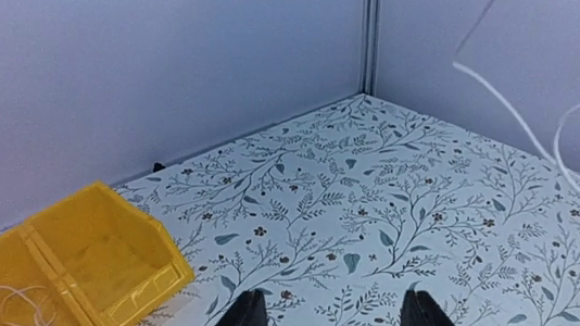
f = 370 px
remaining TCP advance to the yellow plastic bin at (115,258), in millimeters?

207 mm.

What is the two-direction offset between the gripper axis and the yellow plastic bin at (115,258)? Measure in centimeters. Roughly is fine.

Left: 27 cm / down: 23 cm.

